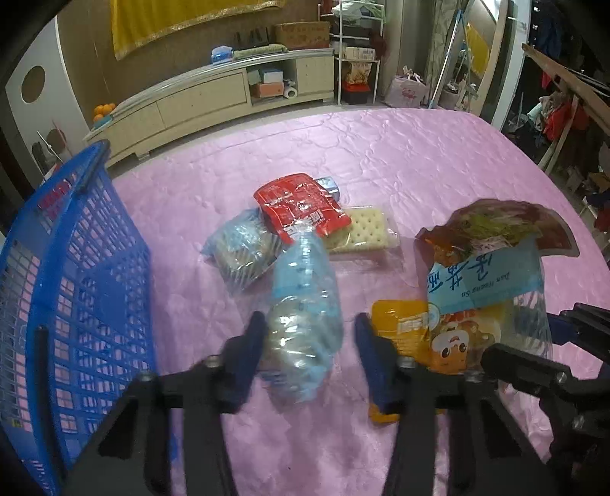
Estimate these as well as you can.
> So how far away from us is the orange cartoon pouch in this picture in centimeters? Leave out the unit.
14.7
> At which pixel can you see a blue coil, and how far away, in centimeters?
No blue coil in this image.
> Locate a red packet and estimate the distance from the camera (centimeters).
(299,206), 19.2cm
> what is distance of the cracker pack at (362,231) to the camera
[centimeters] Leave out the unit.
18.9
> Can you tell how far pixel (190,360) is from the camera in centimeters? Leave out the unit.
14.7
> What's the distance from my viewpoint to the long cabinet at (214,99) in centimeters? Leave out the unit.
107.1
> Say the depth of pixel (227,273). [centimeters] Leave out the unit.
17.2
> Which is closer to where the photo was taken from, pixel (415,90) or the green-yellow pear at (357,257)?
No green-yellow pear in view.
